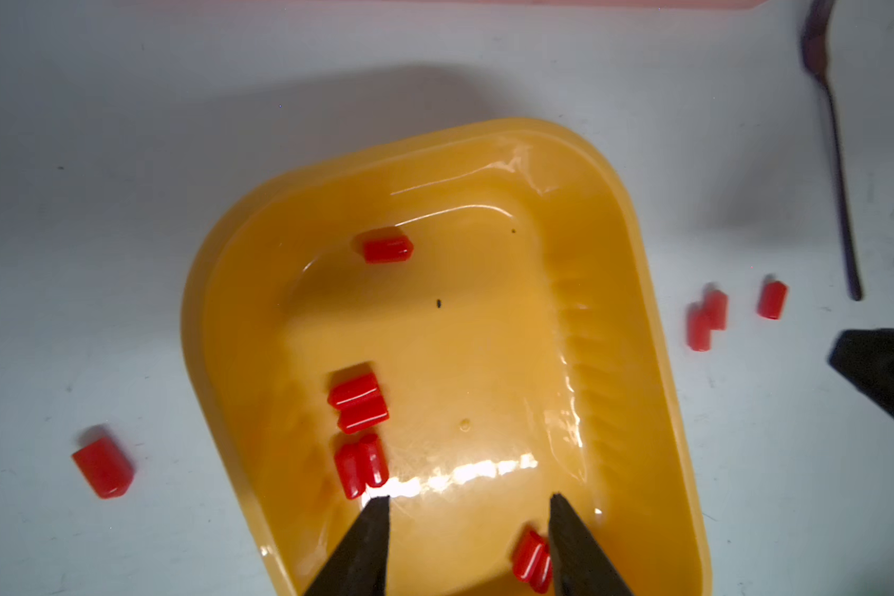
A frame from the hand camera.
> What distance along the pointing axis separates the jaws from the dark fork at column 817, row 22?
22.9 centimetres.
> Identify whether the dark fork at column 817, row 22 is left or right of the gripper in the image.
Right, that's it.
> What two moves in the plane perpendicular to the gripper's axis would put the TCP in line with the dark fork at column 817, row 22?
The gripper should go 23.2 centimetres to the right and 14.2 centimetres up.
